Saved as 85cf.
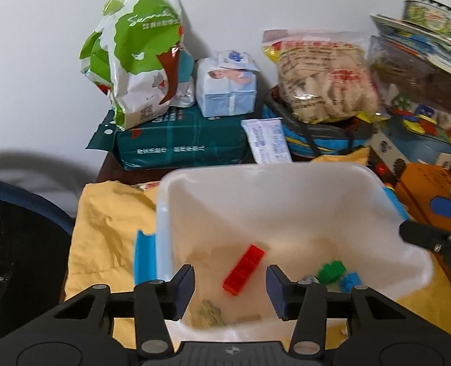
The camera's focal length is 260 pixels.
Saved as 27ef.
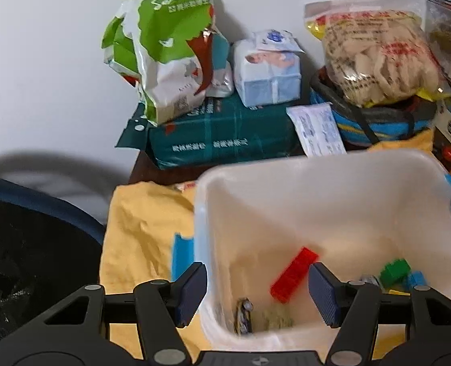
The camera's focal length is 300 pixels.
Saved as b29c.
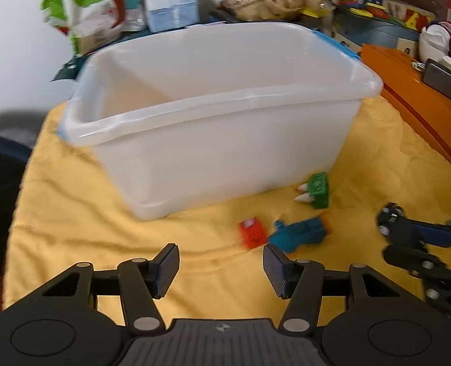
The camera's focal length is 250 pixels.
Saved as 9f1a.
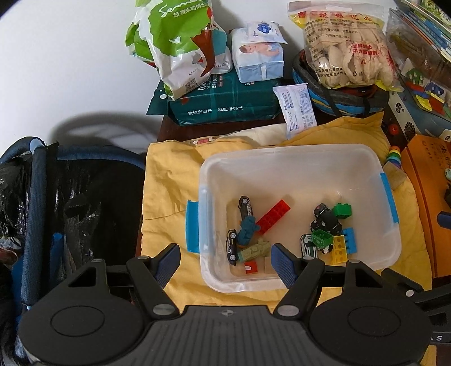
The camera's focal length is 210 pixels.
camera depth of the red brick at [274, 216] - 37.6 cm.
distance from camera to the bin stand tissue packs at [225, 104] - 45.9 cm.
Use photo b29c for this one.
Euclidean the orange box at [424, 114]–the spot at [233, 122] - 34.6 cm.
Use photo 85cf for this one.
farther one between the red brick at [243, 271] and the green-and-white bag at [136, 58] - The green-and-white bag.
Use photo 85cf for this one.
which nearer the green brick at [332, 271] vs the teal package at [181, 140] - The green brick.
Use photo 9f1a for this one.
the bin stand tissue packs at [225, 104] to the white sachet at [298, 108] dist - 16.9 cm.
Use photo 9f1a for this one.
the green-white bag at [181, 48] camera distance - 34.6 cm.
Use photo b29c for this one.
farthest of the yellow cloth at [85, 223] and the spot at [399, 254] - The yellow cloth at [85, 223].
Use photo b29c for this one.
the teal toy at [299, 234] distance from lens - 22.8 cm.
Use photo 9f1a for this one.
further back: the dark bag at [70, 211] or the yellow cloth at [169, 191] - The dark bag.
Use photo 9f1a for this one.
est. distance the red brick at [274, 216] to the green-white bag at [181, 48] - 39.0 cm.
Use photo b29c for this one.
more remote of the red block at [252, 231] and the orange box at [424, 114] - The orange box.
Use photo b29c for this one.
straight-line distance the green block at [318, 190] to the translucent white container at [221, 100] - 15.2 cm.
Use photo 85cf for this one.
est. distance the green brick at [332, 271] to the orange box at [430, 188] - 28.2 cm.
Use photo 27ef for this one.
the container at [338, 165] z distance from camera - 30.5 cm.
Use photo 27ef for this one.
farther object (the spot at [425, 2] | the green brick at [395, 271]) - The spot at [425, 2].
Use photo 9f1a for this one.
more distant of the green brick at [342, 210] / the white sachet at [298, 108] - The white sachet.
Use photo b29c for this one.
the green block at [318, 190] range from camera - 25.5 cm.
